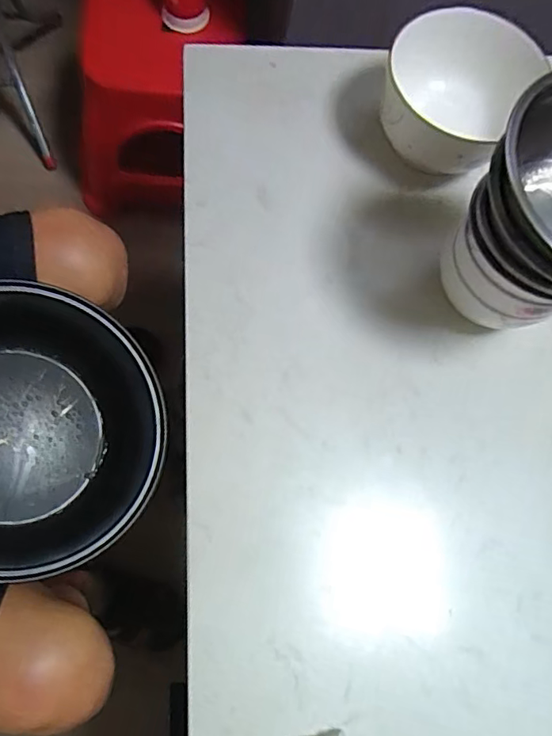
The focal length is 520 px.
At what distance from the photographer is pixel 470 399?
512mm

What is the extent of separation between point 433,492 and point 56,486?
337mm

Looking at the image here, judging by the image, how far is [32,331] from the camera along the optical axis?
0.446 m

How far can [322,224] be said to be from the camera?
56.4cm

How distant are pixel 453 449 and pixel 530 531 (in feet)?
0.318

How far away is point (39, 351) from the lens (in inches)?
17.69

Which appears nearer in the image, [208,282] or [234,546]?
[234,546]

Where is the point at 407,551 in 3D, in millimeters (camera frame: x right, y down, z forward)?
(111, 164, 463)

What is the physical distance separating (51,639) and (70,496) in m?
0.123

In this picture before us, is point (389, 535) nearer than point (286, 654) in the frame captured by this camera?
No

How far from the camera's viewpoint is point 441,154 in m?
0.535

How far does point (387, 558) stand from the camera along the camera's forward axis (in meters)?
0.457

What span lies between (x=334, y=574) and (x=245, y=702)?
125 millimetres

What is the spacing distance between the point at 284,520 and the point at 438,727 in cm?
20.5

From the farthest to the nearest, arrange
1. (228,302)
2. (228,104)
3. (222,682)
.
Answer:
(228,104) → (228,302) → (222,682)

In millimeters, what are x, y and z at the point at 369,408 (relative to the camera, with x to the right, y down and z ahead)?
(81, 41, 492)

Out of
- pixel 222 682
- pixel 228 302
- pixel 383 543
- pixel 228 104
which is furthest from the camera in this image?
pixel 228 104

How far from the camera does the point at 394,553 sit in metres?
0.460

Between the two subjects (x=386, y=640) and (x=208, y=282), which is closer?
(x=386, y=640)

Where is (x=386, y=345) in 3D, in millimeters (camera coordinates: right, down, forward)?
(100, -16, 526)

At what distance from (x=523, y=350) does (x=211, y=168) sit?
1.168ft

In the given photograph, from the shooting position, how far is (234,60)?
1.950ft

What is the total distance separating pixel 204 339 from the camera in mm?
492
